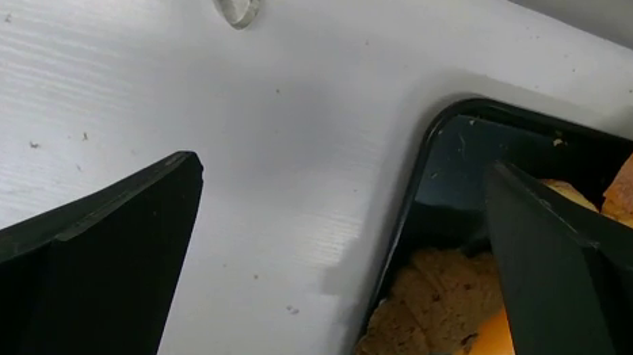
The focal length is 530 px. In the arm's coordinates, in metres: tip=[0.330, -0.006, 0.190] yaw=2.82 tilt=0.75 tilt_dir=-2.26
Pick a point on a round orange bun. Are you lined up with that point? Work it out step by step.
Round orange bun: at (488, 352)
Going straight down, the gripper lands at: (257, 80)
Error right in the image ≈ 0.142 m
Error up in the image ≈ -0.185 m
Image right, in the arm's axes = (cos(yaw), sin(yaw)) = (cos(2.82), sin(2.82)) = (-0.949, 0.316)
Image up, in the arm's axes = (-sin(yaw), cos(yaw)) = (-0.316, -0.949)
Move = error right × image right + error up × image up = 0.142 × (-0.949, 0.316) + (-0.185) × (-0.316, -0.949) = (-0.076, 0.220) m
Goal = tip + move = (0.330, -0.006) + (-0.076, 0.220) = (0.254, 0.214) m
Length of the move = √((-0.076)² + 0.220²) = 0.233 m
Lined up (within 0.02 m)? 0.233 ≥ 0.02, so no
